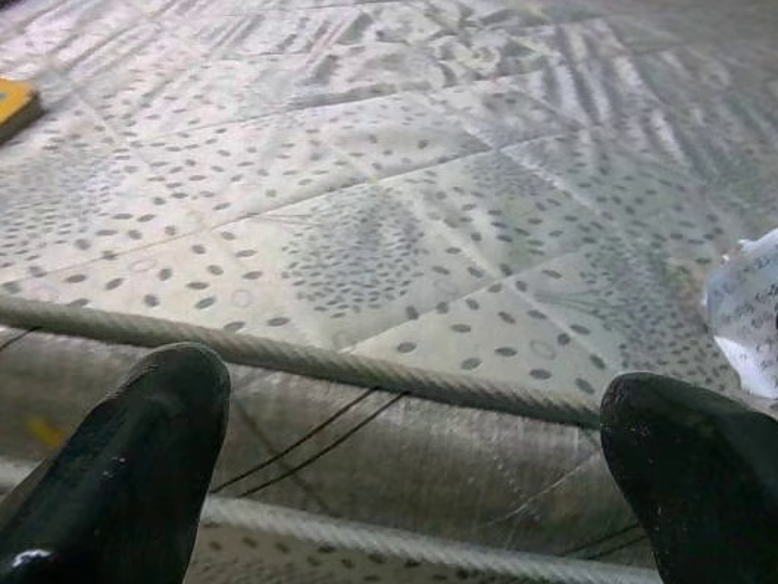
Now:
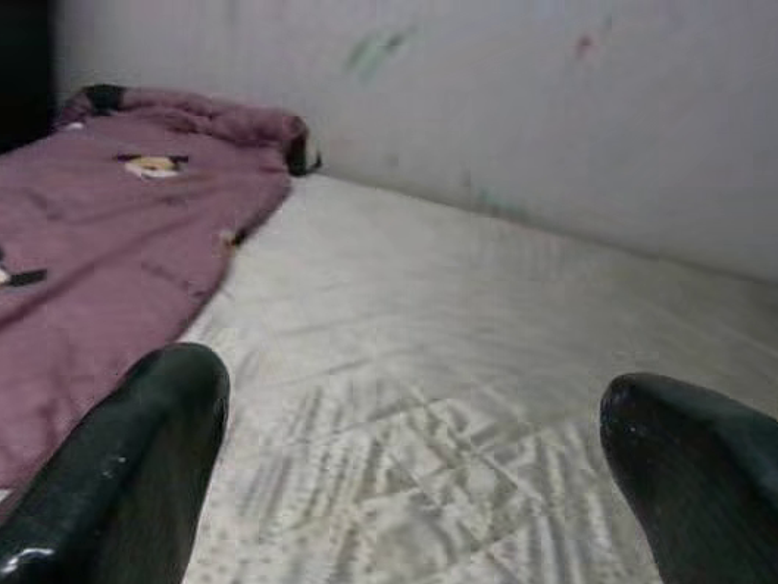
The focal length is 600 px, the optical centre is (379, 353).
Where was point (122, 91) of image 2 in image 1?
out of view
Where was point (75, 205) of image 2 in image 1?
out of view
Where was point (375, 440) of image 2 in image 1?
[365, 14]
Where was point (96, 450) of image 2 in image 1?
on the gripper
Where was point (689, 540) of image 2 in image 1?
on the gripper
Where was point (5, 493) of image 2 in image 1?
out of view
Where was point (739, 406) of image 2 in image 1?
on the gripper
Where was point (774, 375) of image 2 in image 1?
out of view
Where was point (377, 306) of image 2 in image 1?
out of view
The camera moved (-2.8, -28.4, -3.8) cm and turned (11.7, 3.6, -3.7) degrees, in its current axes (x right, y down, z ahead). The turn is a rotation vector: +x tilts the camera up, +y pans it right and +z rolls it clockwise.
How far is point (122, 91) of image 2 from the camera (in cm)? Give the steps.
In image 1: out of view, so can't triangulate
Depth ≈ 123.4 cm
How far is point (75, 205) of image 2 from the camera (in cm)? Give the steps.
In image 1: out of view, so can't triangulate
Depth ≈ 88.7 cm
